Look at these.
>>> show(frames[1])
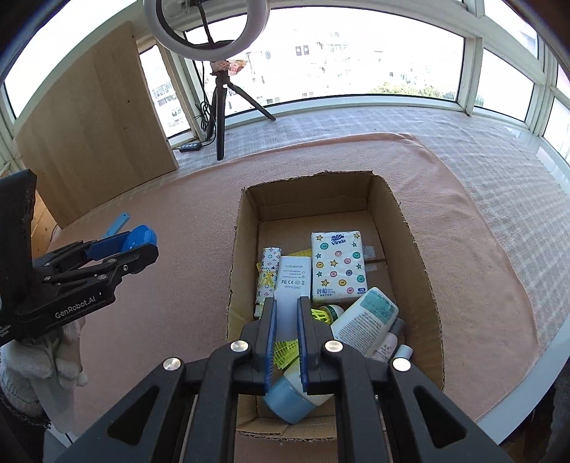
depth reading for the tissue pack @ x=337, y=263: 21.5 cm
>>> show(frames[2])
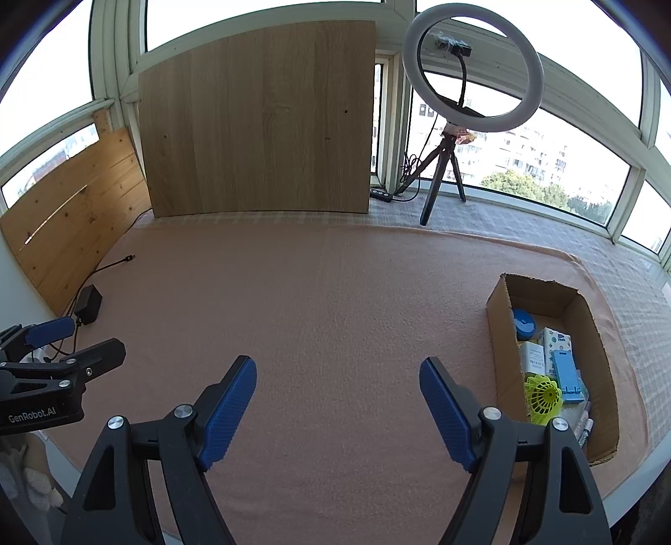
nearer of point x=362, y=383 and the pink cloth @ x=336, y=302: point x=362, y=383
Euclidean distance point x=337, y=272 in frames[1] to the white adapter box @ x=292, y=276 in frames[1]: 4.5 cm
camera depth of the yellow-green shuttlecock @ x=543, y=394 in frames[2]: 21.0 cm
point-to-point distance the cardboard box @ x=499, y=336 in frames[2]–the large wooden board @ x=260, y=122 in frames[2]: 53.8 cm
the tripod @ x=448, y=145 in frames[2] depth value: 42.8 cm
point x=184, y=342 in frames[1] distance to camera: 22.6 cm
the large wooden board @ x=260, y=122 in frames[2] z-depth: 40.9 cm
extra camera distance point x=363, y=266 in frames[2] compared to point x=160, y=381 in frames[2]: 13.7 cm
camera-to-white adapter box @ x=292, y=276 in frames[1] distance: 22.0 cm
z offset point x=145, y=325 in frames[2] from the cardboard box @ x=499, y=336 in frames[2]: 4.4 cm
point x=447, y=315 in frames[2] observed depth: 33.3 cm
